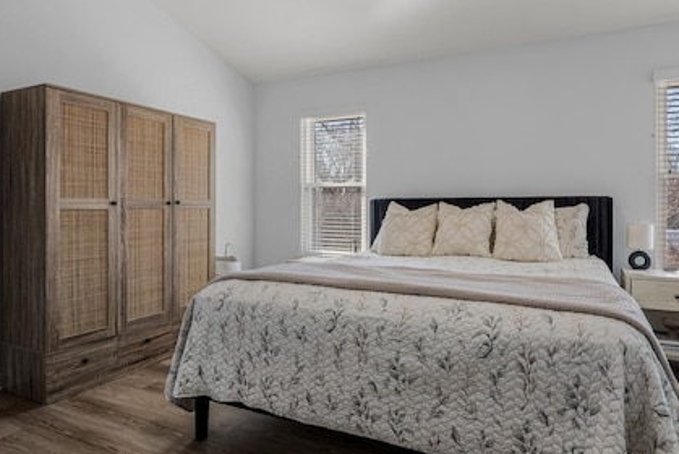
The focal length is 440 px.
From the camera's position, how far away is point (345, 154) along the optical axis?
4.31 m

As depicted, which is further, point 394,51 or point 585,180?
point 394,51

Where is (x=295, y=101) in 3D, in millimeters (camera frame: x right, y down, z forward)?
(-419, -1295, 4541)

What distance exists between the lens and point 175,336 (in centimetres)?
348

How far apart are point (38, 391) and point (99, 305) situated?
528 millimetres

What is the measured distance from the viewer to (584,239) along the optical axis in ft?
9.45

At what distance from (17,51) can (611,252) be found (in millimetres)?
4159

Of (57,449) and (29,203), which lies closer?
(57,449)

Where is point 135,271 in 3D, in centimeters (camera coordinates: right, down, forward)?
(-135, 29, 316)

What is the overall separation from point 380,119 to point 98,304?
2627mm

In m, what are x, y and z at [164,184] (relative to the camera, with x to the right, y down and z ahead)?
(-1.24, -0.32, 3.35)

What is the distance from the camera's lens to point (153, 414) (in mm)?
2491

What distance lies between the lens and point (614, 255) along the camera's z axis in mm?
3025

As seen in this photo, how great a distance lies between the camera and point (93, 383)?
2.89 metres

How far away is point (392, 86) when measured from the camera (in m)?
3.96

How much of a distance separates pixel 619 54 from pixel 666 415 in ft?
9.21

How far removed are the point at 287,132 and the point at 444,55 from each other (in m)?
1.79

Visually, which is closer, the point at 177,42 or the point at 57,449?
the point at 57,449

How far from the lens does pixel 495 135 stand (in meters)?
3.48

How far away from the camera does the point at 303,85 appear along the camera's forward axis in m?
4.48

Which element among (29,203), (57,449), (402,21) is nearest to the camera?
(57,449)

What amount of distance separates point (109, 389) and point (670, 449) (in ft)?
9.39

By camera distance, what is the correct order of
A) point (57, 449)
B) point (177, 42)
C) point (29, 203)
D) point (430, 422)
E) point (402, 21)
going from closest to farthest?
point (430, 422), point (57, 449), point (29, 203), point (402, 21), point (177, 42)
